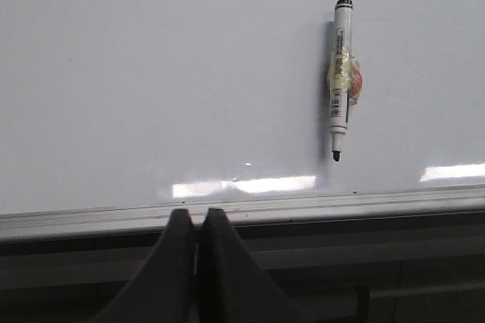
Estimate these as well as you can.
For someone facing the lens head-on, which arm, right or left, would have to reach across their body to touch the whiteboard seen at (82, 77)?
Left.
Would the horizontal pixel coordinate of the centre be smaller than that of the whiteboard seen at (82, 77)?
No.
